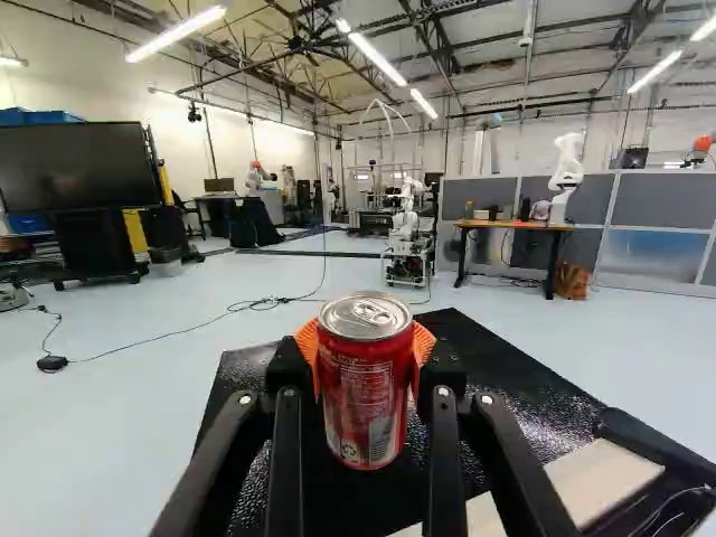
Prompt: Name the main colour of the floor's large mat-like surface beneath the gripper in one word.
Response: Black

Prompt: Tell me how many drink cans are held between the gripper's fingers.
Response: There is one drink can between the gripper's fingers.

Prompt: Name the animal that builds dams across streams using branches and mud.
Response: The beaver

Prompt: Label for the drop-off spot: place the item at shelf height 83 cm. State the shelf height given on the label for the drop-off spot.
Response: The label gives a shelf height of 83 cm.

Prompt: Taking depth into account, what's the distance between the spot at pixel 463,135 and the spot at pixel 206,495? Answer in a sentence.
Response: A straight line from the spot at pixel 463,135 to the spot at pixel 206,495 would be 845.2 centimetres long.

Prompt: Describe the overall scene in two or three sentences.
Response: A gripper holds a red can in the foreground of a large, brightly lit workshop with a pale floor. White robot arms, desks and grey partition panels stand in the background, and a large dark screen is on the left. Exposed beams and long light fixtures run across the ceiling.

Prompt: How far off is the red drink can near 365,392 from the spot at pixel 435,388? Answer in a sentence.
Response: The distance from the spot at pixel 435,388 to the red drink can near 365,392 is 4.0 centimetres.

